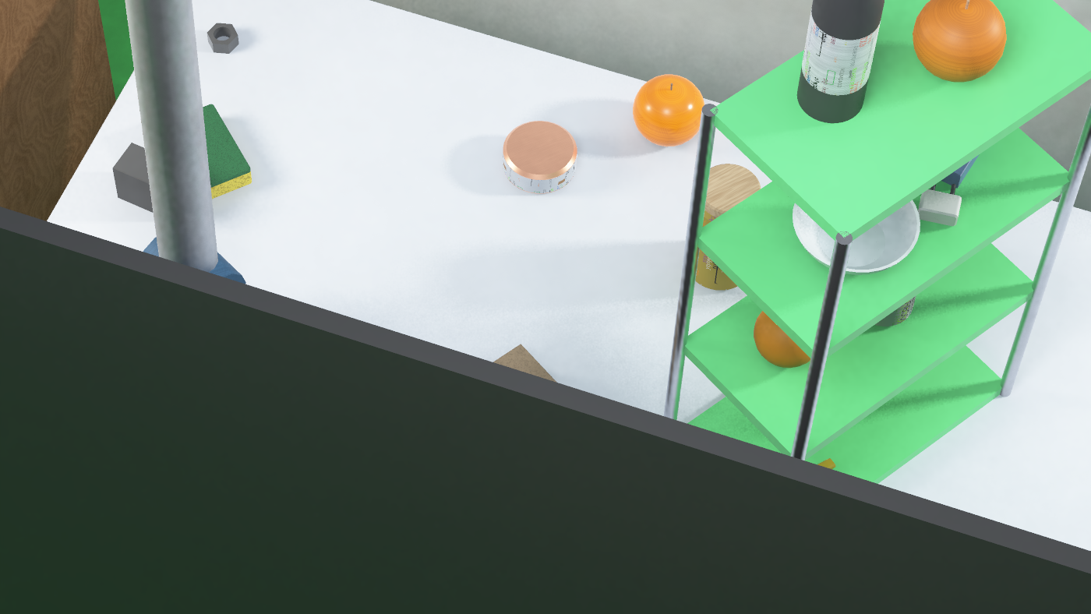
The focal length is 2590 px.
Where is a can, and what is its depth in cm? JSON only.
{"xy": [539, 157], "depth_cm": 295.1}
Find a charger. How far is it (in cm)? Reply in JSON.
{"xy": [940, 206], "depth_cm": 246.1}
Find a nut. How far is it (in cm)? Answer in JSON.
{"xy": [223, 32], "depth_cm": 307.6}
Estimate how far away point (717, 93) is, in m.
3.398
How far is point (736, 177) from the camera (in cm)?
280.0
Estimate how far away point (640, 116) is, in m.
2.965
